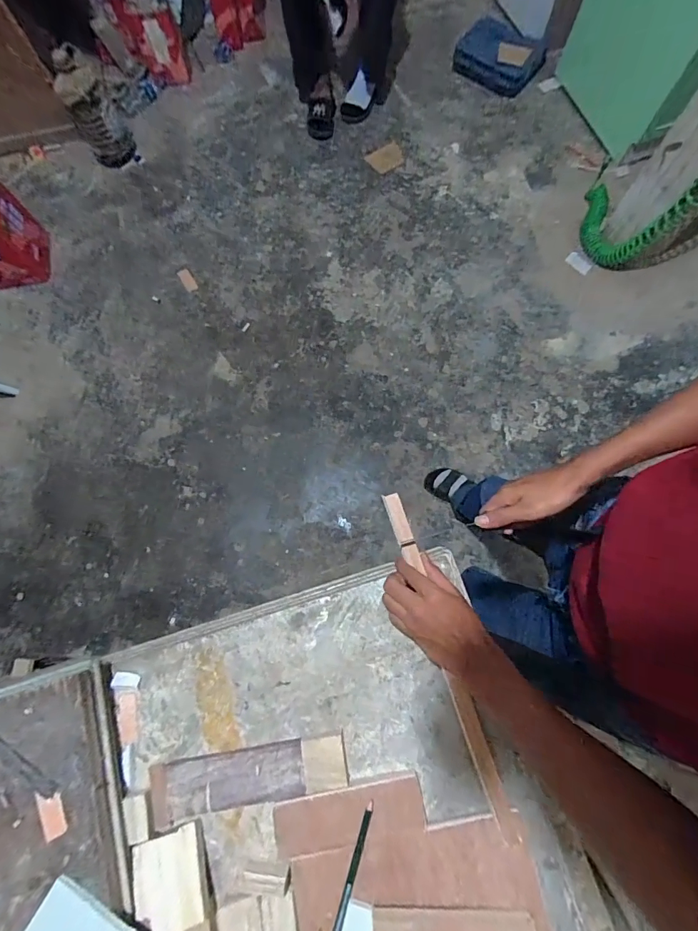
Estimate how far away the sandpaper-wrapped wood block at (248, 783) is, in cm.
45.5
